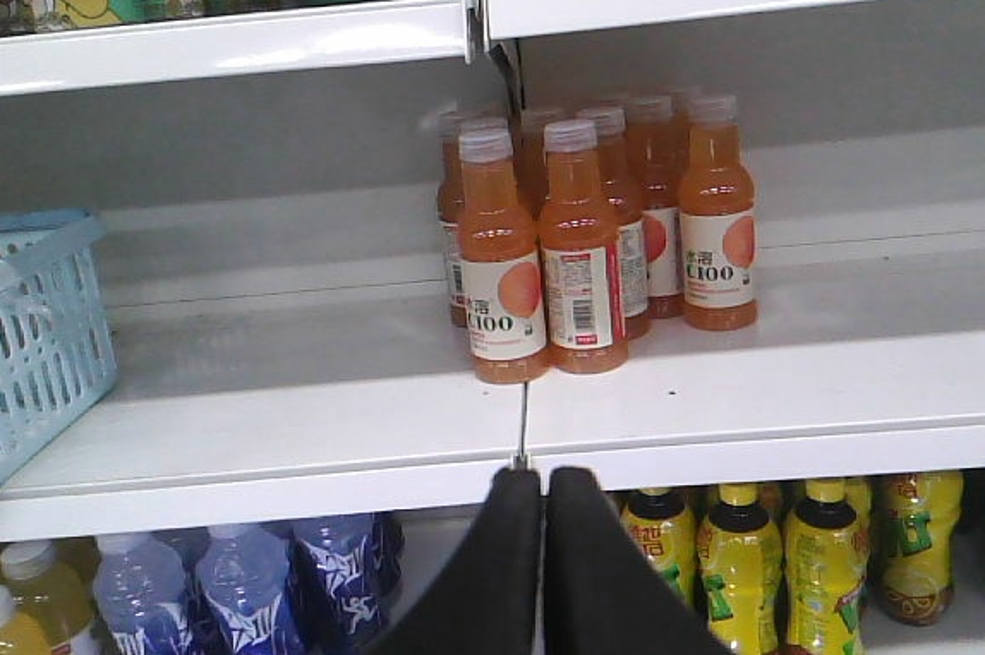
Which 3D move takes the yellow-green bottles seen at 829,592 to the orange bottles seen at 580,242, stated as camera left/right, up/down and forward/back distances? -> 0.201 meters left / 0.278 meters up / 0.039 meters back
Is the width of the orange bottles seen at 580,242 shorter than 0.038 meters? (Y/N) -> N
